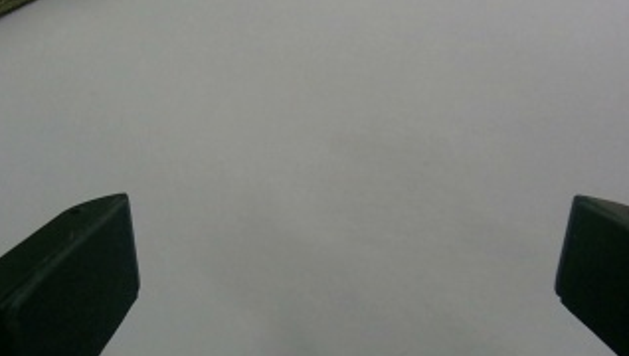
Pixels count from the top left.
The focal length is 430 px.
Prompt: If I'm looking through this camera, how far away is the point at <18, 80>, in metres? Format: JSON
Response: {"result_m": 0.303}

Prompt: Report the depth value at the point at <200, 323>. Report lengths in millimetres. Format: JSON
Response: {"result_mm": 189}

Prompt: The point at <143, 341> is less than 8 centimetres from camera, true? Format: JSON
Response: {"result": false}

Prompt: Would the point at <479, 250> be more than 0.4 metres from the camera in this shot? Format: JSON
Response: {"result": false}

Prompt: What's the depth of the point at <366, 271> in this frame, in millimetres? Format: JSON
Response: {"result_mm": 199}

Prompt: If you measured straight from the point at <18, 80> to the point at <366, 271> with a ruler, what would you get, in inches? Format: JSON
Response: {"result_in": 11.1}

